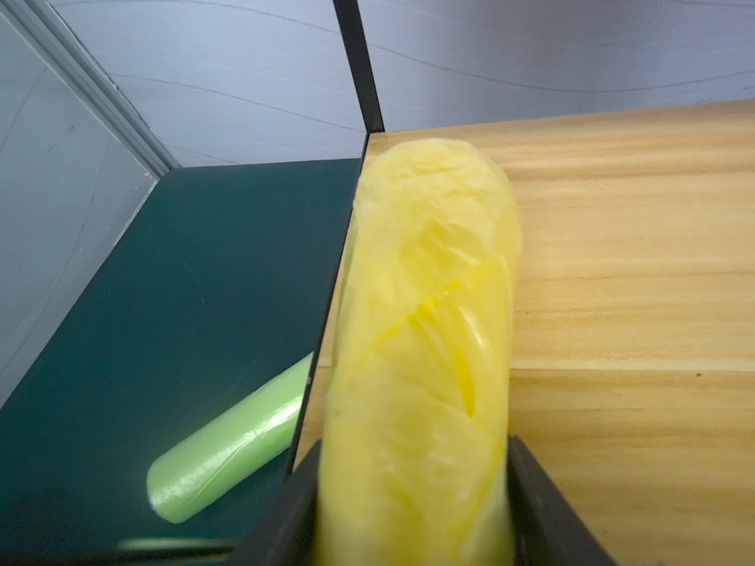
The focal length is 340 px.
- how much do we shift the wrist sideways to center the fingers on the light green roll at (219,455)
- left: 0.152 metres
- In 3D, how far are the fingertips from the outermost yellow roll at (415,509)?
- ~0.032 metres
- 0.067 metres forward along the gripper axis — would that still leave it short of the light green roll at (219,455)?
- yes
